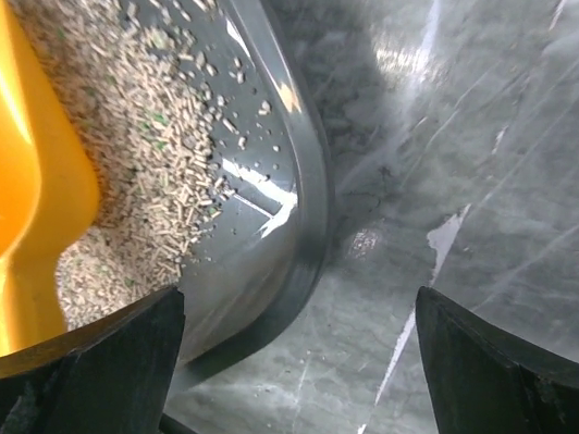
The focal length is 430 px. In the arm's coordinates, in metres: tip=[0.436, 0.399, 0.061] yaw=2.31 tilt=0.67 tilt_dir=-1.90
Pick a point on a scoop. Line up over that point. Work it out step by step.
Scoop: pixel (26, 175)
Where the gripper would land: (333, 260)
Gap right in the picture ≈ -0.106 m
Gap up in the picture ≈ 0.038 m
Picture right, in the arm's axes = (cos(yaw), sin(yaw)) = (cos(2.31), sin(2.31)) = (-0.674, 0.739)
Picture up, in the arm's axes = (-sin(yaw), cos(yaw)) = (-0.739, -0.674)
Move = gap right × picture right + gap up × picture up = -0.106 × (-0.674, 0.739) + 0.038 × (-0.739, -0.674) = (0.043, -0.104) m
New position = tip + move = (0.436, 0.399) + (0.043, -0.104) = (0.479, 0.295) m
Length of the move = √(0.043² + (-0.104)²) = 0.113 m
Lined up to begin with (within 0.02 m)? 0.113 ≥ 0.02, so no
